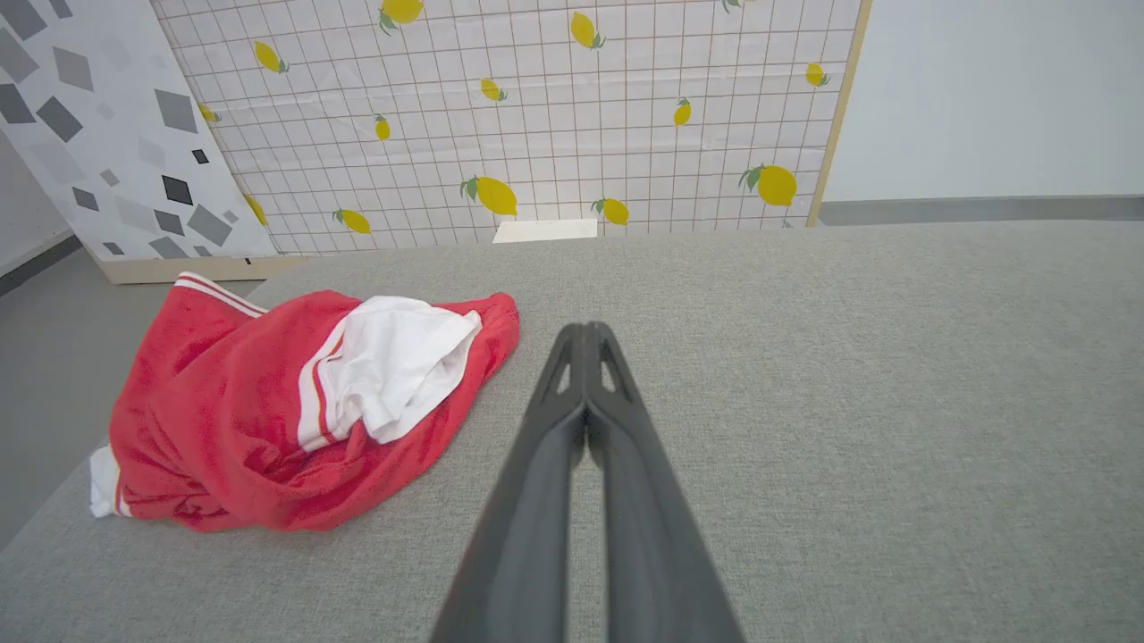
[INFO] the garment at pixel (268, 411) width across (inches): 8
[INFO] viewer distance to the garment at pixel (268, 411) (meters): 0.21
